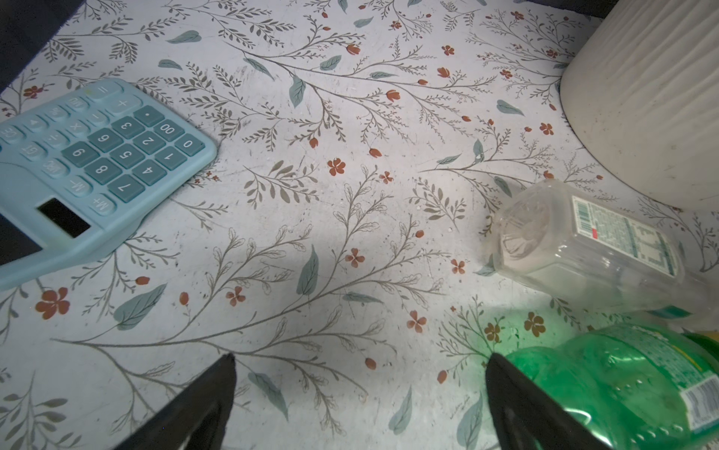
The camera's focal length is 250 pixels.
Question: If someone slid the teal calculator at x=98, y=152 farther out on the gripper's same side, would it move left or right as seen by the camera?
Answer: left

Question: If the green bottle at x=633, y=378 were dragged vertically to the bottom of the photo, would the bottom-left quarter contain it?
Answer: no

Question: Should someone behind the camera, looking the same way, grab the green bottle at x=633, y=378 with their right or left hand to avoid reaching across their body?
Answer: right

Question: Left or right: which direction should I push the teal calculator at x=98, y=152 to widen its gap from the photo's centre line?
Answer: left

